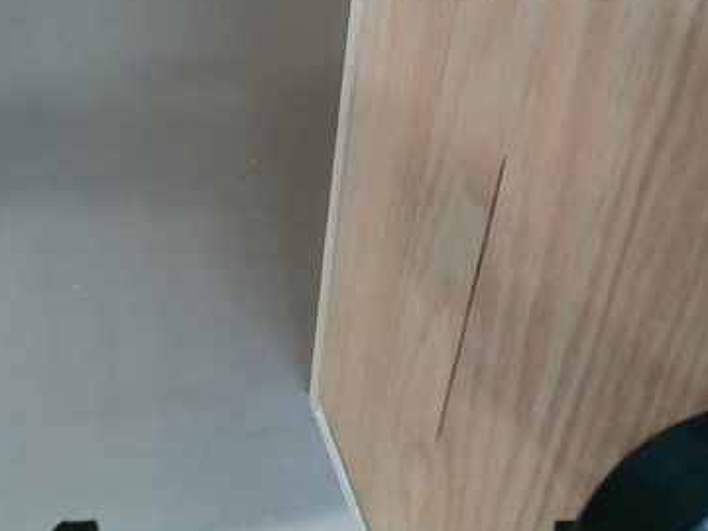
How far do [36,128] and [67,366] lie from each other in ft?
0.407

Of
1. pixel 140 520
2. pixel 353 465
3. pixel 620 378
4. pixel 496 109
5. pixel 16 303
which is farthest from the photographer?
pixel 140 520

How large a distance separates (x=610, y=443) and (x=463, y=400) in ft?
0.253

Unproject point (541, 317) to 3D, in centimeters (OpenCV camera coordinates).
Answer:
(4.9, 1.4, 19.9)

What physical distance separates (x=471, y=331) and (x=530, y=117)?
74 millimetres

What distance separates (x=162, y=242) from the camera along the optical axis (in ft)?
1.156

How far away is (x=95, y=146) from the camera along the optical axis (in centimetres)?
31.7

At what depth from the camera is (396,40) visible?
0.279m

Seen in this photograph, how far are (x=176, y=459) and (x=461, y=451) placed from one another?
0.743 feet

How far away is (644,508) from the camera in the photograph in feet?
0.377

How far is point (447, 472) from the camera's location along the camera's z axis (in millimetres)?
266

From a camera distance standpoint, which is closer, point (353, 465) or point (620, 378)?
point (620, 378)

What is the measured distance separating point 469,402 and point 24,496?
0.922 feet

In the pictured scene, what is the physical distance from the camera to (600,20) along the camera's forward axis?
6.56 inches

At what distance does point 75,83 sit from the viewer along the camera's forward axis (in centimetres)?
30.1

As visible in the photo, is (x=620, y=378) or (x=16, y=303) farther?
(x=16, y=303)

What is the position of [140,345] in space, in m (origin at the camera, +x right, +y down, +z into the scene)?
(-0.105, 0.039, 0.380)

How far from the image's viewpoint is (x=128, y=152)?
1.061 feet

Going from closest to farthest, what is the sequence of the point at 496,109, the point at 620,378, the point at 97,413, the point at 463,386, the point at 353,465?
the point at 620,378 → the point at 496,109 → the point at 463,386 → the point at 353,465 → the point at 97,413

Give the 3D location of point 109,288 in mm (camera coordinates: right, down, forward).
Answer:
(-113, 10, 357)

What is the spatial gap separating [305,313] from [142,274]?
8.8 cm

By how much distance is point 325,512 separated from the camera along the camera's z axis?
49.7 centimetres

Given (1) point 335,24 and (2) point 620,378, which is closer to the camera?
(2) point 620,378
